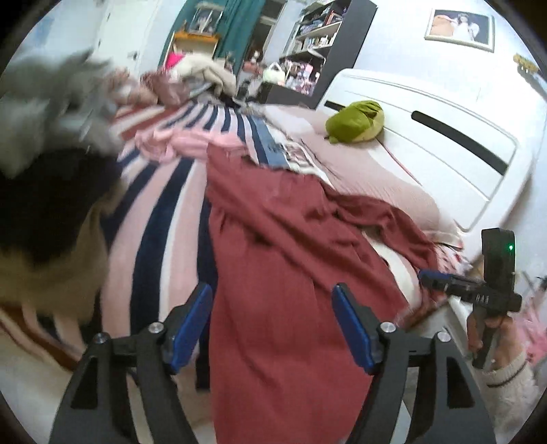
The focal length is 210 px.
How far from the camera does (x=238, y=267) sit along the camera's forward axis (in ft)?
0.76

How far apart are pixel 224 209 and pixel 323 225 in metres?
0.17

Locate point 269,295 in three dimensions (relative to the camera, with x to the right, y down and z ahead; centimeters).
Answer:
(-0.2, 7.0, 22.2)

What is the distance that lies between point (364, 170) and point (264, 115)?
2.933ft

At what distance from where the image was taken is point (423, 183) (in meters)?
0.68

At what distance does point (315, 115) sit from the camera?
113.5 cm

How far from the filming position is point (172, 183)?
1.133ft

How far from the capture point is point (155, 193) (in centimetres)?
30.7

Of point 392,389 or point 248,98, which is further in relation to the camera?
point 248,98

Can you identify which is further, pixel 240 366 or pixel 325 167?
pixel 325 167

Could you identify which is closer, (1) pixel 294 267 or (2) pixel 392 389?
(2) pixel 392 389

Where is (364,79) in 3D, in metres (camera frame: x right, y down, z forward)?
(0.613, -1.000, 1.011)

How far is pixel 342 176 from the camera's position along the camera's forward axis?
571mm

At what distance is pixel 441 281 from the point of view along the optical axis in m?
0.20

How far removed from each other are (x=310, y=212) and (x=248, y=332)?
0.804 ft

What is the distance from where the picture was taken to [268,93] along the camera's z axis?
1364 mm

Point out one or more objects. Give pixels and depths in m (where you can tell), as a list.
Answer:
- dusty-red garment (284, 246): 0.268 m
- green plush (356, 121): 0.736 m
- white headboard (444, 143)
- pink garment (178, 143): 0.440 m

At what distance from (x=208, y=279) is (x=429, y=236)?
564mm
